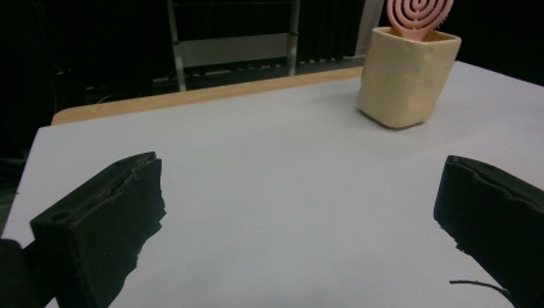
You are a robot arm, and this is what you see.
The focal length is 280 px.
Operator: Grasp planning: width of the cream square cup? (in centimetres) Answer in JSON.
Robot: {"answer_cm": 9.9}
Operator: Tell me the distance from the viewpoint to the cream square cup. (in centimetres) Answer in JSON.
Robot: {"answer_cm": 31.3}
